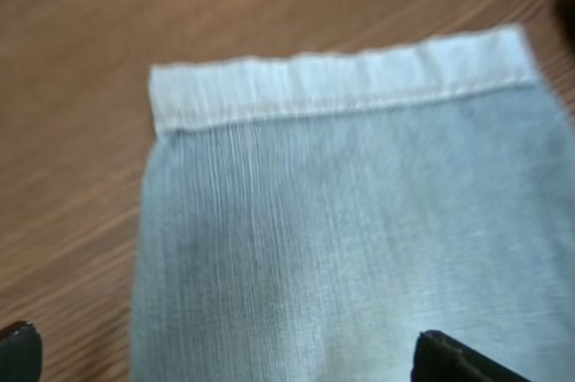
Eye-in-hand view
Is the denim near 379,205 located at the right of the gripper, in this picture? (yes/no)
yes

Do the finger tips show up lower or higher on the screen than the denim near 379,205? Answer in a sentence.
The finger tips are lower in the image.

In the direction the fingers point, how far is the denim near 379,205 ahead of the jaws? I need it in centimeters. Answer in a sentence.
Along where the gripper points, the separation between its tips and the denim near 379,205 is 10.6 centimetres.

